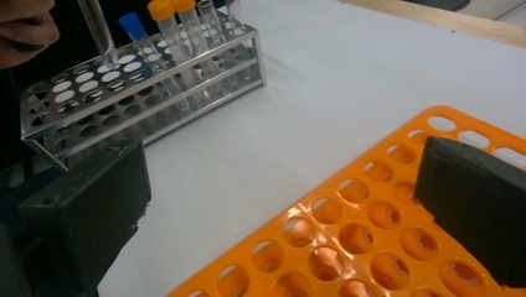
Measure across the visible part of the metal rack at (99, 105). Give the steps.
Physical size ~ 24.2 cm
Opposite edges: (24, 139), (258, 46)
Size in pixels = sqrt((258 - 24)**2 + (139 - 46)**2) = 252 px
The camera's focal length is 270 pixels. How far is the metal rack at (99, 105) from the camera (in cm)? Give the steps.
Distance = focal length * physical size / size in pixels = 270 * 24.2 / 252 = 25.9 cm
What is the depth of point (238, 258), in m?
0.15
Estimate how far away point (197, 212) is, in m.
0.23
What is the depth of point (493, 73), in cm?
29.3
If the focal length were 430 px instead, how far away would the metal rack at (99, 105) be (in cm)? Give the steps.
Distance = focal length * physical size / size in pixels = 430 * 24.2 / 252 = 41.3 cm
